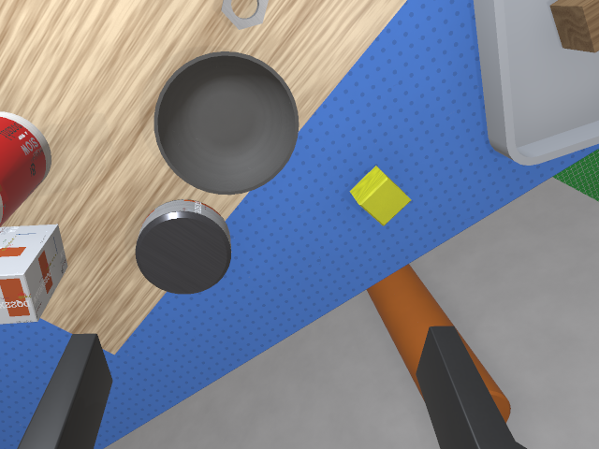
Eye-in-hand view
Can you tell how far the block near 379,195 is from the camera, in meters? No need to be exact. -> About 0.42 meters.
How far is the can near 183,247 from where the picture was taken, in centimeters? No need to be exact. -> About 41 centimeters.
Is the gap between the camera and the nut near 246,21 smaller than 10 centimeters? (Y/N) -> N.
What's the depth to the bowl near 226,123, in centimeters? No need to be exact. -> About 40 centimeters.
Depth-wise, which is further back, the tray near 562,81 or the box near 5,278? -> The tray.
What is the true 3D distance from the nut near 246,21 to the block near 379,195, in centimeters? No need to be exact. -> About 18 centimeters.
